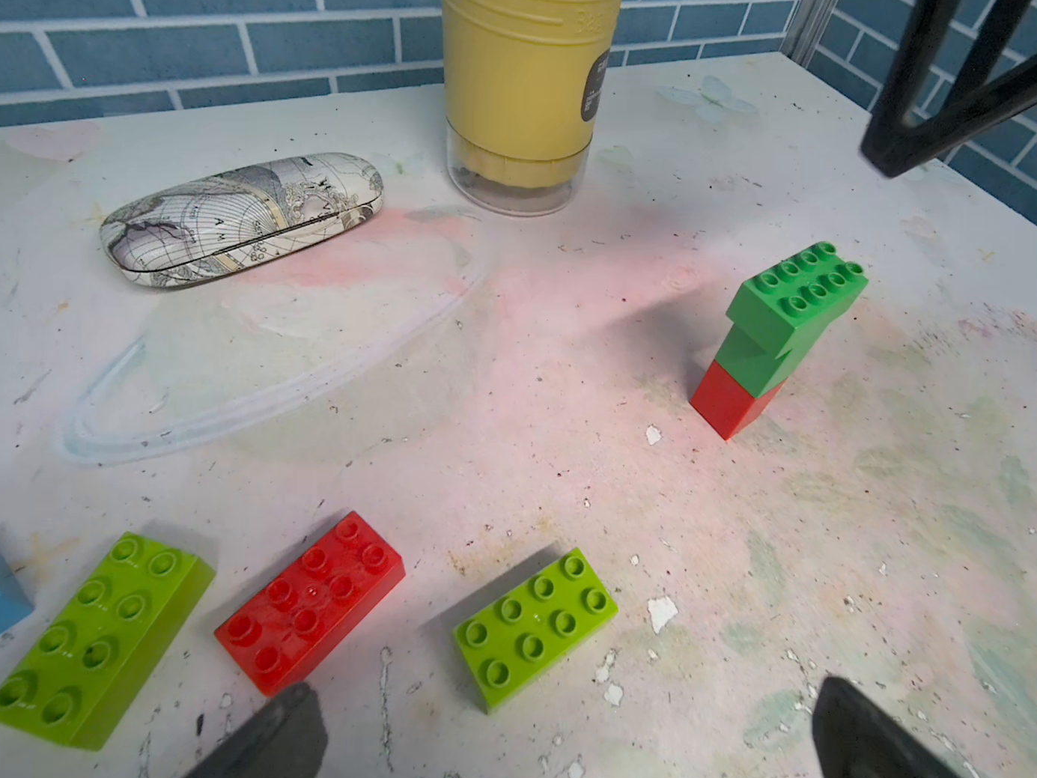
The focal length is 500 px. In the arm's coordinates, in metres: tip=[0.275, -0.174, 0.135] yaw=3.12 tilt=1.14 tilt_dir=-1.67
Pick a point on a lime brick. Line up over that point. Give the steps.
Lime brick: at (537, 622)
Going straight down, the gripper lands at: (507, 754)
Offset right in the picture ≈ 0.007 m
Offset up in the picture ≈ 0.040 m
Picture right, in the arm's axes = (cos(yaw), sin(yaw)) = (cos(3.12), sin(3.12)) = (-1.000, 0.022)
Picture up, in the arm's axes = (-sin(yaw), cos(yaw)) = (-0.022, -1.000)
Move = offset right * picture right + offset up * picture up = 0.007 * (-1.000, 0.022) + 0.040 * (-0.022, -1.000) = (-0.008, -0.040) m
New position = tip + move = (0.275, -0.174) + (-0.008, -0.040) = (0.267, -0.214) m
Length of the move = sqrt((-0.008)^2 + (-0.040)^2) = 0.041 m
Lined up before the move (within 0.02 m)? 0.041 >= 0.02, so no
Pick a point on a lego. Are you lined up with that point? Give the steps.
Lego: at (73, 684)
Going straight down, the gripper lands at: (507, 754)
Offset right in the picture ≈ -0.153 m
Offset up in the picture ≈ 0.015 m
Picture right, in the arm's axes = (cos(yaw), sin(yaw)) = (cos(3.12), sin(3.12)) = (-1.000, 0.022)
Picture up, in the arm's axes = (-sin(yaw), cos(yaw)) = (-0.022, -1.000)
Move = offset right * picture right + offset up * picture up = -0.153 * (-1.000, 0.022) + 0.015 * (-0.022, -1.000) = (0.153, -0.018) m
New position = tip + move = (0.275, -0.174) + (0.153, -0.018) = (0.428, -0.192) m
Length of the move = sqrt(0.153^2 + (-0.018)^2) = 0.154 m
Lined up (within 0.02 m)? 0.154 >= 0.02, so no
